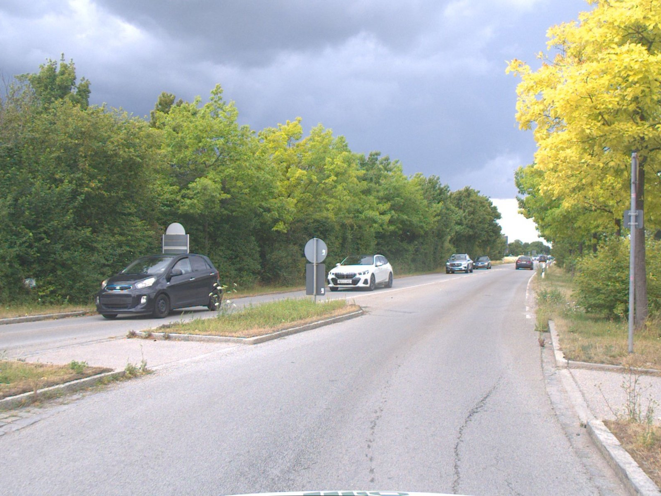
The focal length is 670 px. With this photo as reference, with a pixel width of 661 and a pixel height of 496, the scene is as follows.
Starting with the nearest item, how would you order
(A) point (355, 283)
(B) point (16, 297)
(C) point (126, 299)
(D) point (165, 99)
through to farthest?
(C) point (126, 299)
(B) point (16, 297)
(A) point (355, 283)
(D) point (165, 99)

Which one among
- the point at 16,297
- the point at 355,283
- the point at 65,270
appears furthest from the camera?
the point at 355,283

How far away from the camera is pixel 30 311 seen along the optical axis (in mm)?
15298

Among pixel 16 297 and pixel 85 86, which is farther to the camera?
pixel 85 86

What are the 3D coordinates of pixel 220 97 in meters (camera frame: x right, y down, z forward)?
(-4.40, -5.75, 26.66)

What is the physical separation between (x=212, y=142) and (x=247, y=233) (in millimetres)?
9547

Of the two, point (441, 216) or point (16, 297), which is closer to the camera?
point (16, 297)

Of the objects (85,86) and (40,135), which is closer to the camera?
(40,135)

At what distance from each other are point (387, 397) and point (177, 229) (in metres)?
18.0

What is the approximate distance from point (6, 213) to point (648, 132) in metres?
14.2

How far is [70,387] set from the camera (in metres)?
6.76

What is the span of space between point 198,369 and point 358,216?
113 ft

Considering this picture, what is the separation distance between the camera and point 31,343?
10.3 m

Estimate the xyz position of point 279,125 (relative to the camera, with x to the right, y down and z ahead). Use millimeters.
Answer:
(-2660, -6054, 34613)

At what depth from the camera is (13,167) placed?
2001cm

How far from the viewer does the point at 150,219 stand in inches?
938

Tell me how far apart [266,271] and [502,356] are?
2556cm

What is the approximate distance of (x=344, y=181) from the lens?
34.5 meters

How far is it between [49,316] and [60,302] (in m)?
2.40

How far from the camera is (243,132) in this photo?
2564 centimetres

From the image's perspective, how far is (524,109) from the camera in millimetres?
13079

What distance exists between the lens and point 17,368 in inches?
278

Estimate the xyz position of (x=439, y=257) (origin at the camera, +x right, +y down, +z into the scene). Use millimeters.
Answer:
(11128, 890, 68159)
